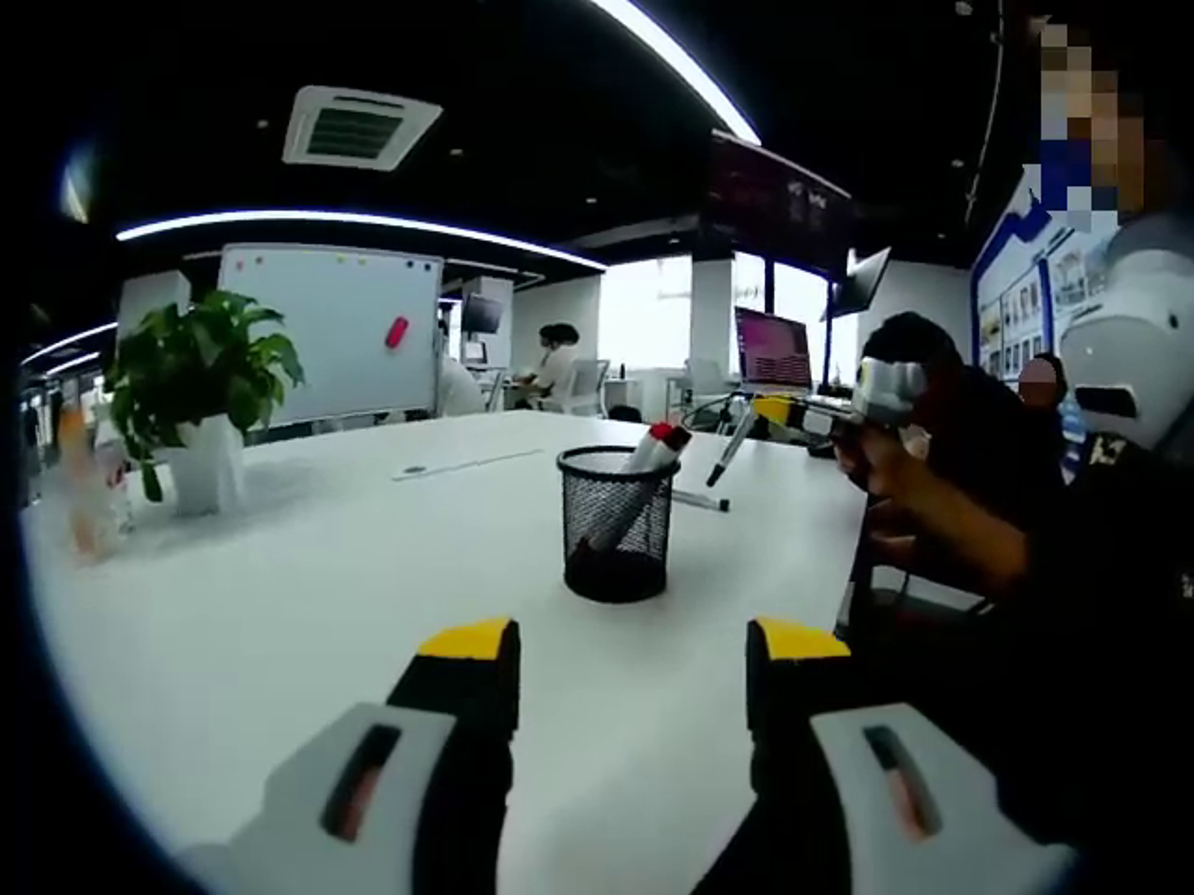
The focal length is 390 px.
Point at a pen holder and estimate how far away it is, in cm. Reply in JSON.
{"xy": [616, 511], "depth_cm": 25.5}
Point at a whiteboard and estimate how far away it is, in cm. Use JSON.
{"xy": [342, 297], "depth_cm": 101.3}
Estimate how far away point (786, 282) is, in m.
4.12
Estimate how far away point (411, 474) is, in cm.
56.4
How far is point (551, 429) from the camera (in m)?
1.01
